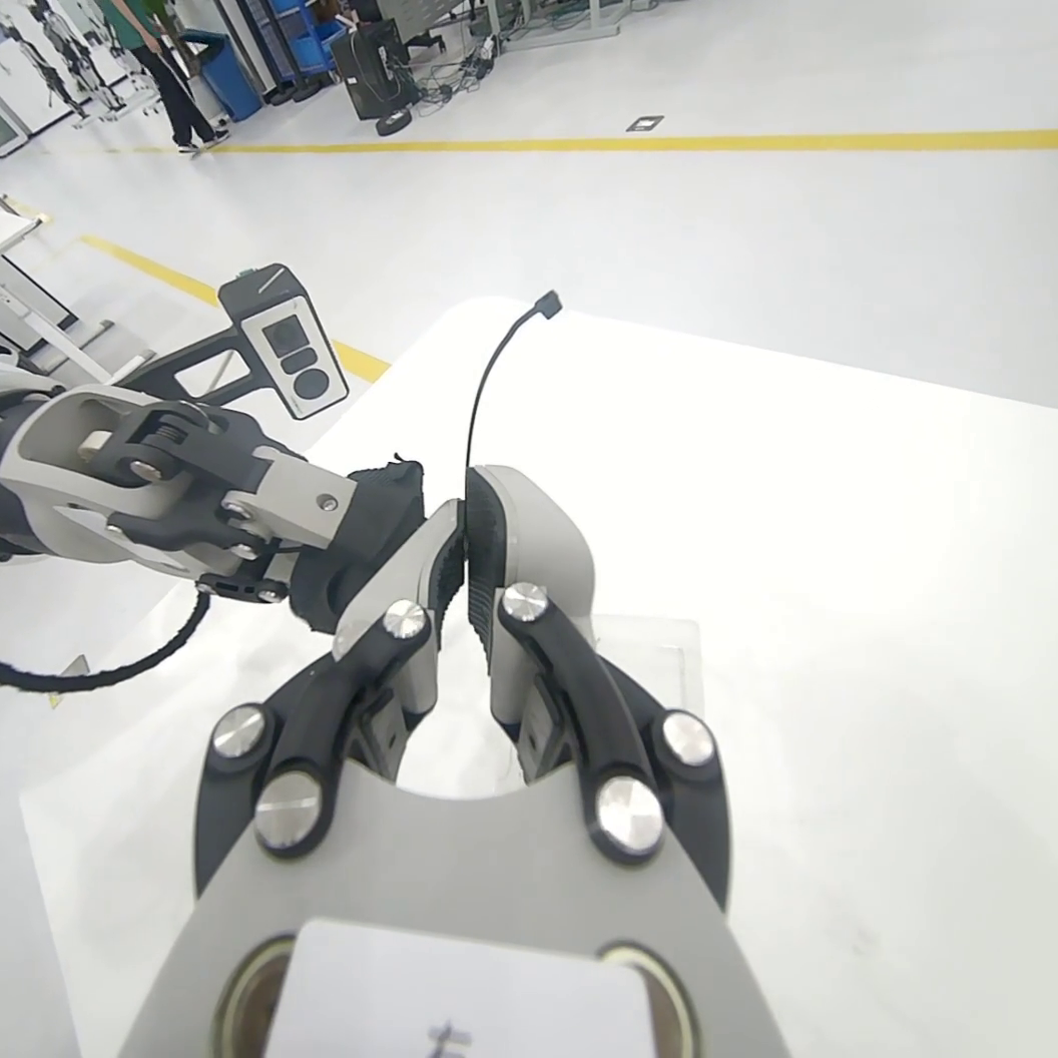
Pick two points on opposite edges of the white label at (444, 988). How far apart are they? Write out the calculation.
Physical size ~ 3.5 cm
Edge pixels: (284, 988), (643, 988)
Size in the image = 643 - 284 = 359 px
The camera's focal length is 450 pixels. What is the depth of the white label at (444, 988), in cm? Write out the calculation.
Distance from the camera = focal length * physical size / size in the image = 450 * 3.5 / 359 = 4.4 cm
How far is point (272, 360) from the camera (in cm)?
21.2
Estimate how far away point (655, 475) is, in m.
0.32
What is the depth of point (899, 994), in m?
0.17
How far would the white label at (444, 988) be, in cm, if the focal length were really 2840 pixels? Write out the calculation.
Distance from the camera = focal length * physical size / size in the image = 2840 * 3.5 / 359 = 27.7 cm
